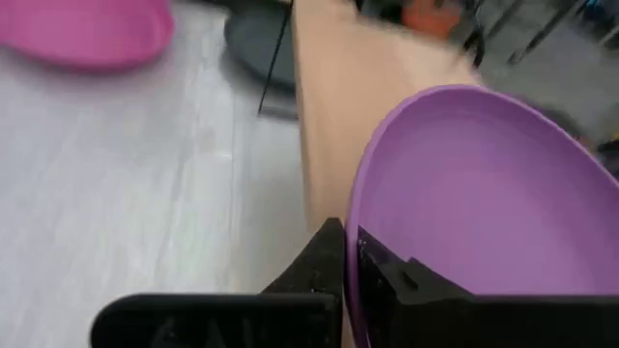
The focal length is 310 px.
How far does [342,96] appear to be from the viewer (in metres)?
0.221

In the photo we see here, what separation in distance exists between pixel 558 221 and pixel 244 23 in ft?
1.510

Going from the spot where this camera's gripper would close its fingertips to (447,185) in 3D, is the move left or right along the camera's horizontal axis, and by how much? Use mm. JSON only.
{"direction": "right", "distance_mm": 57}

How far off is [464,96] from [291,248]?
0.207 meters

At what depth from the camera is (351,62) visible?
253mm

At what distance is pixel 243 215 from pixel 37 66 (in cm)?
27.3

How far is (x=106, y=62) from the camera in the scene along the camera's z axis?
33.6cm

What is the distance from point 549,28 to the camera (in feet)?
9.945

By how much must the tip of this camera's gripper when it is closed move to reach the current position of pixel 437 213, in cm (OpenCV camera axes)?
(5.0, -0.1, 3.9)

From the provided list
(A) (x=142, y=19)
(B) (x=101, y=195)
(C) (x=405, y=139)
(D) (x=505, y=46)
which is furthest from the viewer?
(D) (x=505, y=46)

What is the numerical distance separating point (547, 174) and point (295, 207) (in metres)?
0.221

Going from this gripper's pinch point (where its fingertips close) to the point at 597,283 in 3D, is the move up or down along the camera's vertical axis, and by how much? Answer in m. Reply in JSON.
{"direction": "down", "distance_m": 0.036}

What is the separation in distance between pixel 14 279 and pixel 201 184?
15.2 centimetres

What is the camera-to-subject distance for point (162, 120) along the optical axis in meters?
0.341

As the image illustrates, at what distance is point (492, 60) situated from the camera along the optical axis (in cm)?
293.3

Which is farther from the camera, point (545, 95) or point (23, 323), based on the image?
point (545, 95)

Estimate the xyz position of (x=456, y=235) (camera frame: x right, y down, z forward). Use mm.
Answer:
(69, 28, 148)

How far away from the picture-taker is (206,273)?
264mm

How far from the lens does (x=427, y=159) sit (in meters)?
0.152

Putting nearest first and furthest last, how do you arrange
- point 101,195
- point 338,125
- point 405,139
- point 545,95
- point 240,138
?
point 405,139, point 338,125, point 101,195, point 240,138, point 545,95

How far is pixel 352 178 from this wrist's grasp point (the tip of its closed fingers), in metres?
0.071

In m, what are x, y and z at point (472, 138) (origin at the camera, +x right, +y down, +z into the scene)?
(0.086, -0.020, 0.165)

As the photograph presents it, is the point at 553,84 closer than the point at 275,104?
No

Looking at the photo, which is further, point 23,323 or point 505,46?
point 505,46

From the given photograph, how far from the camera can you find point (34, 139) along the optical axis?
282 millimetres

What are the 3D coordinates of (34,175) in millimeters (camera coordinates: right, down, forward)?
(-237, 0, 265)

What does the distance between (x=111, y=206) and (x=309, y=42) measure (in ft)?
0.722
